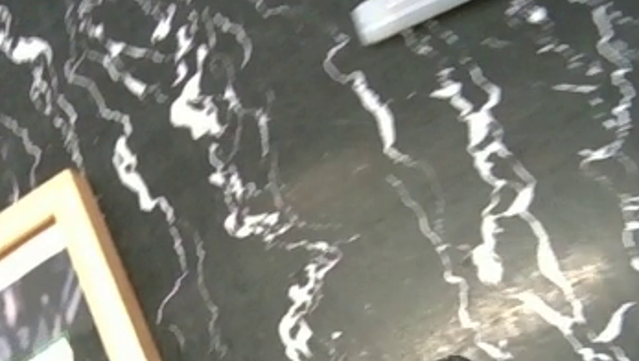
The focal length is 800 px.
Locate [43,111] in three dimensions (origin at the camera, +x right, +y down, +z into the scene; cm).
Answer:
(-18.2, -4.5, 51.8)

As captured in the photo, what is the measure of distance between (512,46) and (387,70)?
6.5 cm

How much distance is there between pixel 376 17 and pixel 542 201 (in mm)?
133

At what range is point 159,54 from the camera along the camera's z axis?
0.501 m

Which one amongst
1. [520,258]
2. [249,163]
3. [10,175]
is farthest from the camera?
[10,175]

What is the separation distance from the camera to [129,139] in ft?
1.611

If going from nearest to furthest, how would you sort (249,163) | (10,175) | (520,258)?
(520,258) < (249,163) < (10,175)

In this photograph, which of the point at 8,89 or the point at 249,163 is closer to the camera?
the point at 249,163

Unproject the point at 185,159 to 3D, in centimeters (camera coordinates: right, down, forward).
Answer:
(-8.1, -1.2, 47.5)

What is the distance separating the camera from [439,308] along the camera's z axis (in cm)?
40.8

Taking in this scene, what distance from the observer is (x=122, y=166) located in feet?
1.598

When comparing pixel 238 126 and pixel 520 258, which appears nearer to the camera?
pixel 520 258

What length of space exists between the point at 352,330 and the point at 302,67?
0.505ft

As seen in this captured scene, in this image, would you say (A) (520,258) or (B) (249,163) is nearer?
(A) (520,258)

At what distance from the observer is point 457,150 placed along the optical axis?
0.428m

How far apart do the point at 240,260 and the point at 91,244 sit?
0.091 metres

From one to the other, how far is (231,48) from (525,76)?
0.557ft

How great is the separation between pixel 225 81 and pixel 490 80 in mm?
152

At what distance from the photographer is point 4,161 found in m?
0.516

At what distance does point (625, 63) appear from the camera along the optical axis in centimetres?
41.6

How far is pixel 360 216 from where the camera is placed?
434 millimetres

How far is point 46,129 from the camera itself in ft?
1.680

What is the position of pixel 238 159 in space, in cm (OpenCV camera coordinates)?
(-4.8, -1.1, 46.5)
